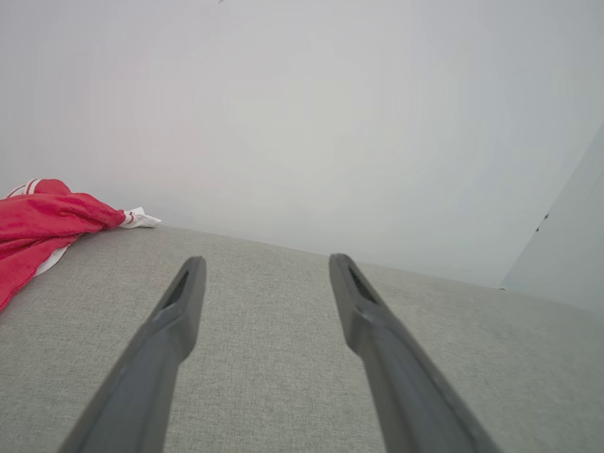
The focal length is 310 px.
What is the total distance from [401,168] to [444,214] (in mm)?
157

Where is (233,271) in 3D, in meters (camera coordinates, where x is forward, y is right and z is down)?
(0.384, -0.086, 0.057)

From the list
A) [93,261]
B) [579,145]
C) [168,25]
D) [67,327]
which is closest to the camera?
[67,327]

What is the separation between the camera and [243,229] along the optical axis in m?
0.636

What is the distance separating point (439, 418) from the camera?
5.7 cm

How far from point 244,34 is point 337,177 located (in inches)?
11.97

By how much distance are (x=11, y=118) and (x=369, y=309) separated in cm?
69.6

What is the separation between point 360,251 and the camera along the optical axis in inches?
27.72

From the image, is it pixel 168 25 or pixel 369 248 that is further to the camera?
pixel 369 248

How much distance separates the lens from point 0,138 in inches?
19.19

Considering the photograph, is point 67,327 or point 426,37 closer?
point 67,327

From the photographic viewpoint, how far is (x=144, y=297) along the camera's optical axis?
0.988 ft

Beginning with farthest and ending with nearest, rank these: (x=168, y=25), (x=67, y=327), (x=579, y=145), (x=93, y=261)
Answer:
(x=579, y=145) > (x=168, y=25) > (x=93, y=261) > (x=67, y=327)

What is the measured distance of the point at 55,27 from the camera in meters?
0.436

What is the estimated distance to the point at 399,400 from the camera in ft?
0.208

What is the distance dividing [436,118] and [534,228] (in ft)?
1.251

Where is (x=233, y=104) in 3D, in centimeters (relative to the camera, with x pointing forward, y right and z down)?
(53.2, -12.2, -21.6)

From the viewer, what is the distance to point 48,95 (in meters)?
0.474

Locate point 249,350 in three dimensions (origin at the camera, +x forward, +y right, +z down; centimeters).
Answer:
(27.7, -4.7, 11.2)

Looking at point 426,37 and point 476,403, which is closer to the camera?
point 476,403

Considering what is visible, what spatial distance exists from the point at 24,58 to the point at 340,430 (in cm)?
68.5

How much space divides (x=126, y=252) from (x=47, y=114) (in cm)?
34.4

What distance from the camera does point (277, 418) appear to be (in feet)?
0.761
